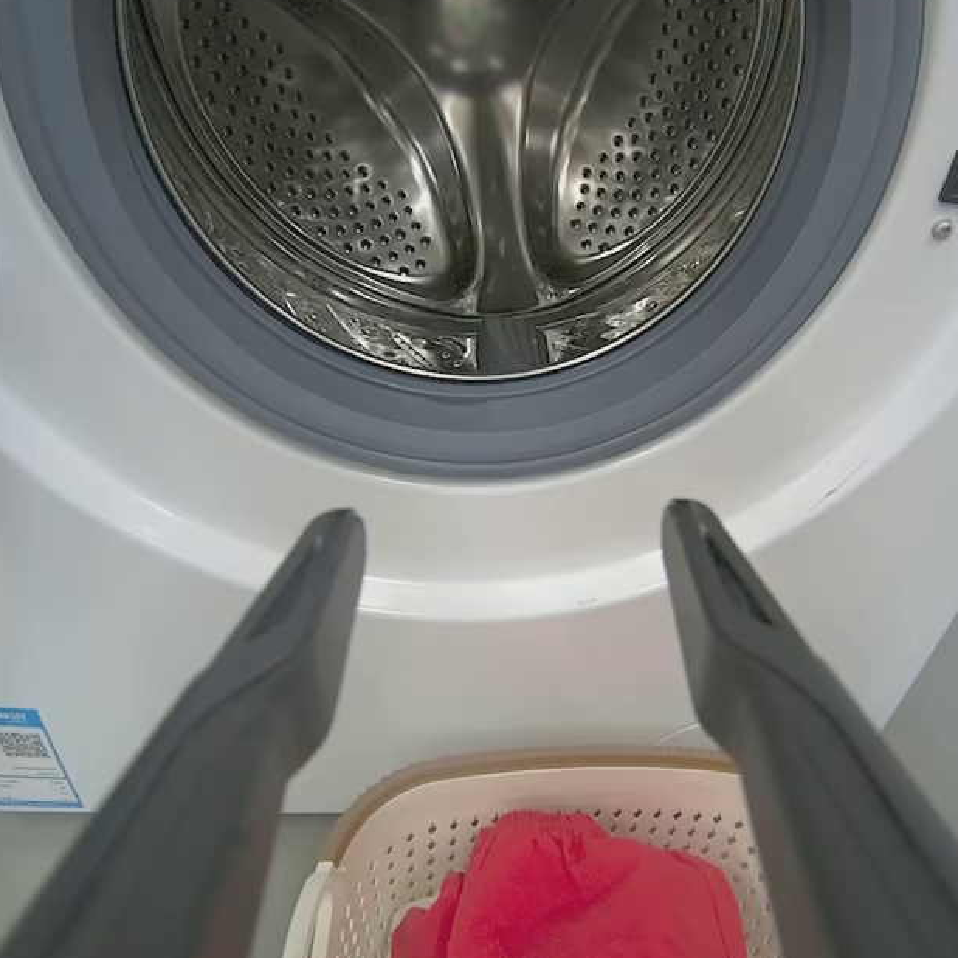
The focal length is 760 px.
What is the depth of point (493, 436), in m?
0.34
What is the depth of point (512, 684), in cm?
41.2
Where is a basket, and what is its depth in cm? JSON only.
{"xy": [656, 792], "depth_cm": 42.0}
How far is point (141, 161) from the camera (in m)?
0.27
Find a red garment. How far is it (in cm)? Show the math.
Location: (574, 896)
Endpoints: (441, 889), (730, 889)
Span in the image = 730 - 441 = 289 px
True span ≈ 14.2 cm
Depth = focal length × true span / span in the image = 760 × 14.2 / 289 = 37.3 cm
